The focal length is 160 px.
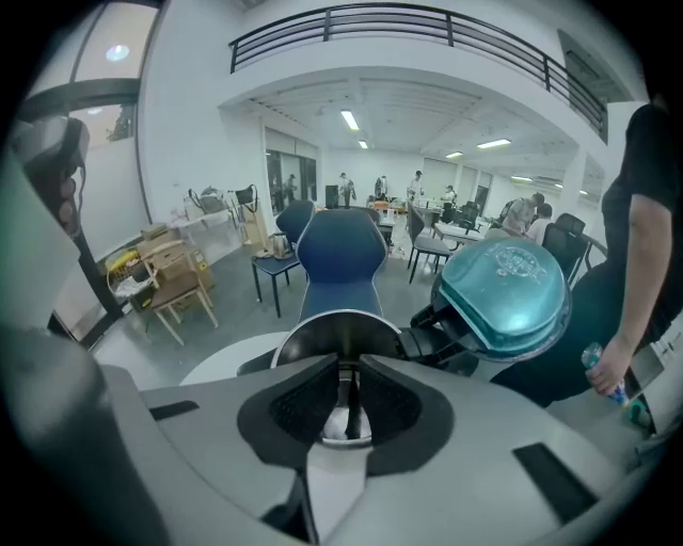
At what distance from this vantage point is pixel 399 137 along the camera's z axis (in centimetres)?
411.0

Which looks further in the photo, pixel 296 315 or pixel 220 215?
pixel 220 215

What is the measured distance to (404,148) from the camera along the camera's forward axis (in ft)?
16.328

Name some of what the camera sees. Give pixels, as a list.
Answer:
- thin pale tea bag (345, 417)
- teal lid (504, 294)

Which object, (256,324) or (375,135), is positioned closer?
(256,324)

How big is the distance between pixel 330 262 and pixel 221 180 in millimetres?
2931

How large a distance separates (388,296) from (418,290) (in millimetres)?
415

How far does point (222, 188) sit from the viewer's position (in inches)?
89.90

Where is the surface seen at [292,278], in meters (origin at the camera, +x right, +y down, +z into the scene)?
(-0.639, 0.013, 1.992)

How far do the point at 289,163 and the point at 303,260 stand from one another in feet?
17.141

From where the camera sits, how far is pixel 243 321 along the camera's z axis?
137.0 centimetres

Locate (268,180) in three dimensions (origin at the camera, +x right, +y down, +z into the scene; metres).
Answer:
(-1.878, -2.432, 3.485)

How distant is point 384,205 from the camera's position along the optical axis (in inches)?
247.44

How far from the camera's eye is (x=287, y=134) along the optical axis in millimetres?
3744

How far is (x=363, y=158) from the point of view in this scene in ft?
17.938

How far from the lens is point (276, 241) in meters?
1.210

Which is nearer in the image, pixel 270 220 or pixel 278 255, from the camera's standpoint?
pixel 278 255

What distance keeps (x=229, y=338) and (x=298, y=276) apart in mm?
1078
